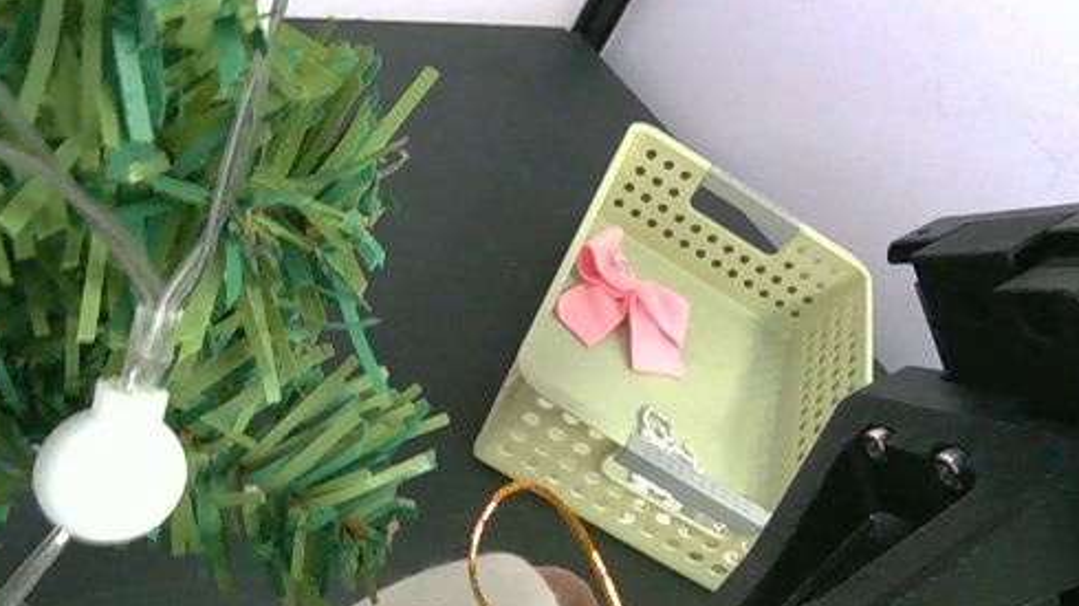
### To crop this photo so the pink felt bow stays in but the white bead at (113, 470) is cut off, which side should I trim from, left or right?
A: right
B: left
B

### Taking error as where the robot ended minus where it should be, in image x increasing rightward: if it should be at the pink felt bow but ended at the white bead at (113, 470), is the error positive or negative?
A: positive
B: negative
B

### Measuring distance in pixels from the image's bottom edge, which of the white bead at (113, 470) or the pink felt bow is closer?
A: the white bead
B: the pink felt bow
A

